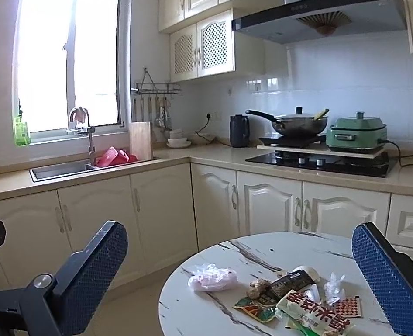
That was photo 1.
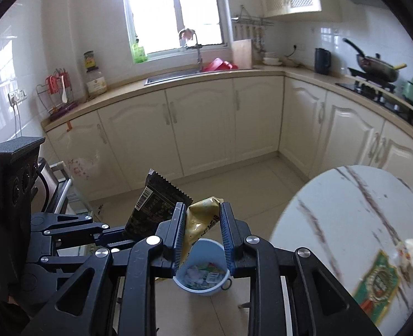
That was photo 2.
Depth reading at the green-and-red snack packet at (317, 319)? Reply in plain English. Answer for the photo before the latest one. I'd say 382 millimetres.
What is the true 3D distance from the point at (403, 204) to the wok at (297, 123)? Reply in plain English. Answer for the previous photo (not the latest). It's about 667 millimetres.
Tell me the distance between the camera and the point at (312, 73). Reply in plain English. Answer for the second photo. Roughly 1008 millimetres.
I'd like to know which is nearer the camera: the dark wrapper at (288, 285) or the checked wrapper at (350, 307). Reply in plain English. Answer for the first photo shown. The checked wrapper is closer.
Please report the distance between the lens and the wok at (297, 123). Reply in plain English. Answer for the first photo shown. I'd say 1290 millimetres.
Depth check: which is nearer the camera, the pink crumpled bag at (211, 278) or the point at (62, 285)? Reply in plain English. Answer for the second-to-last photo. The point at (62, 285) is closest.
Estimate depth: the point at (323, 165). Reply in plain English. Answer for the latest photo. Looks like 952 millimetres.
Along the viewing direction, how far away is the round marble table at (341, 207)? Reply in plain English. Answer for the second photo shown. About 232 millimetres from the camera.
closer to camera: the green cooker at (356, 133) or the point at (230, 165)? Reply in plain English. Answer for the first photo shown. The green cooker at (356, 133) is nearer the lens.
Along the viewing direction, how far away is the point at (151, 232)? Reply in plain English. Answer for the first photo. 1605 millimetres.
